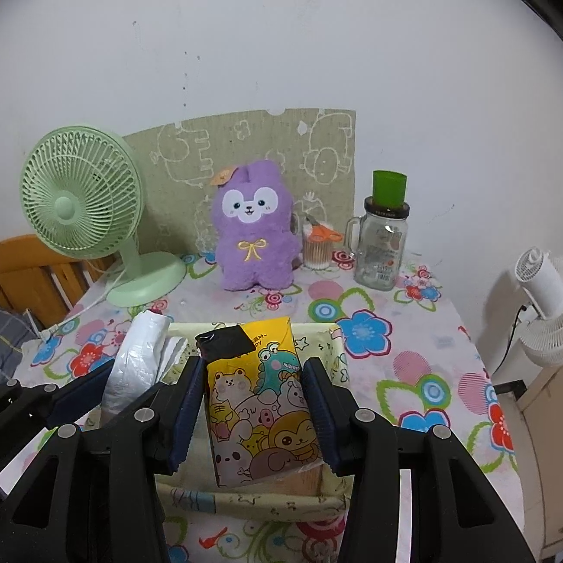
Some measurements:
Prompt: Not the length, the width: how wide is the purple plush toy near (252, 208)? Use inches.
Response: Something like 4.7 in.

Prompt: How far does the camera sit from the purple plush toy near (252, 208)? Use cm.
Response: Roughly 40.3 cm.

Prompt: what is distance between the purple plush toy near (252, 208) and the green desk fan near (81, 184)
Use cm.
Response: Around 25.7 cm.

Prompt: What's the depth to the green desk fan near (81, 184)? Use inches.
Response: The depth is 10.7 in.

